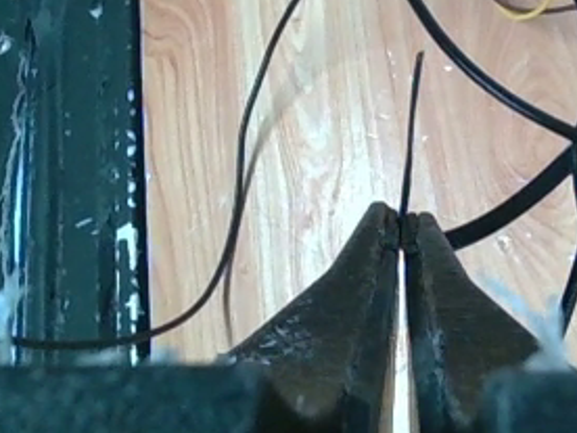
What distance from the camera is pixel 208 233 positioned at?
1.089 ft

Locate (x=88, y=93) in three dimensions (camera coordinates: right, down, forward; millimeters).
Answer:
(-92, -59, 393)

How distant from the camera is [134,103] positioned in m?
0.376

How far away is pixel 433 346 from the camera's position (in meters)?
0.085

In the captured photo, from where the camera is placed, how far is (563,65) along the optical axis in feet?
0.877

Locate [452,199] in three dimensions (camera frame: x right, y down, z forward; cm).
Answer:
(5.7, -0.6, 27.8)

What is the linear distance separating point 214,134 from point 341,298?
24.8cm

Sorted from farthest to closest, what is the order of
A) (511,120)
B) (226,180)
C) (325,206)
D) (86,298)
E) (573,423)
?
(86,298) > (226,180) > (325,206) > (511,120) > (573,423)

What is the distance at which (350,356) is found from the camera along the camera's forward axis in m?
0.084

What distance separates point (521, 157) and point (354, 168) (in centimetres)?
6.4

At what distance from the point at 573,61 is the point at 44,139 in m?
0.249

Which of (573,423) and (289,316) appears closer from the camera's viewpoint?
(573,423)

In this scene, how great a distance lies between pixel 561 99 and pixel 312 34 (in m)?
0.110

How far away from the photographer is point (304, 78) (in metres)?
0.325

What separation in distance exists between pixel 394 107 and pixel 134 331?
0.137 meters

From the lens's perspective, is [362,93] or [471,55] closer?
[471,55]

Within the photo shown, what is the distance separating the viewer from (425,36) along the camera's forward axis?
0.985ft

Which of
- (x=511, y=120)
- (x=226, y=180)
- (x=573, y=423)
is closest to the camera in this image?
(x=573, y=423)

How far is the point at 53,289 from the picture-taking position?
14.61 inches

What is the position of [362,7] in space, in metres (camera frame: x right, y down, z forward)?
(0.030, -0.084, 0.319)

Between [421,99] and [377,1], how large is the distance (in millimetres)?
50

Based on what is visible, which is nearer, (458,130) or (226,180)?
(458,130)

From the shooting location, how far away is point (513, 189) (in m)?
0.267
